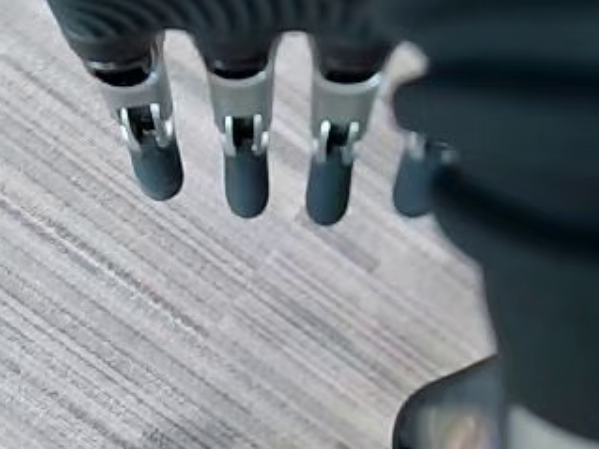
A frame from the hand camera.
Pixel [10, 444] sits 21.0 inches from the camera.
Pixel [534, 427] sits 2.7 inches from the camera.
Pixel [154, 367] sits 22.9 inches from the camera.
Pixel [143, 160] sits 7.0 inches from the camera.
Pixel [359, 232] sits 26.7 inches from the camera.
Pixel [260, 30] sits 3.4 inches from the camera.
